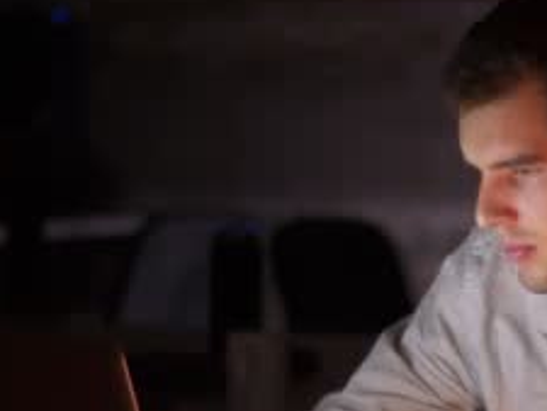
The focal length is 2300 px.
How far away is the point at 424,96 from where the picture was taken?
6910mm

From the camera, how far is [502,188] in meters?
2.62

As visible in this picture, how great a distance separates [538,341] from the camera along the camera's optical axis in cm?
282

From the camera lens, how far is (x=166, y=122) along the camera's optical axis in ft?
24.2

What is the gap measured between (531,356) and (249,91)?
4.46 meters

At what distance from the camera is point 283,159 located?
718 cm

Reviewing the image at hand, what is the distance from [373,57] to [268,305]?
32.5 inches

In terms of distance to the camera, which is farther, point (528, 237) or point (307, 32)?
point (307, 32)

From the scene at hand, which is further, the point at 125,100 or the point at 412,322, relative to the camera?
the point at 125,100

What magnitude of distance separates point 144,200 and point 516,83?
4.85 meters

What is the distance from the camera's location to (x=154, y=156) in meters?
7.41

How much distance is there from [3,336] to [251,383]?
4.05 feet

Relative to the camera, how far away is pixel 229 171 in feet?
23.9

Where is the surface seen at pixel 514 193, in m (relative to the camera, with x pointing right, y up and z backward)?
(0.27, 0.01, -2.62)

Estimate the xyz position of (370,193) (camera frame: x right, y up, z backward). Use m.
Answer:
(0.30, 0.04, -7.01)

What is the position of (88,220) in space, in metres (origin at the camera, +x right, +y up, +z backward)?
(-0.57, -0.05, -7.14)

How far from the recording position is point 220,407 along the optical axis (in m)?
3.57

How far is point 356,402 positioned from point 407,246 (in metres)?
3.96

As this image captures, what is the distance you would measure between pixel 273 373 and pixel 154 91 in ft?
13.1

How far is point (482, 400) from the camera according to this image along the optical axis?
295 cm
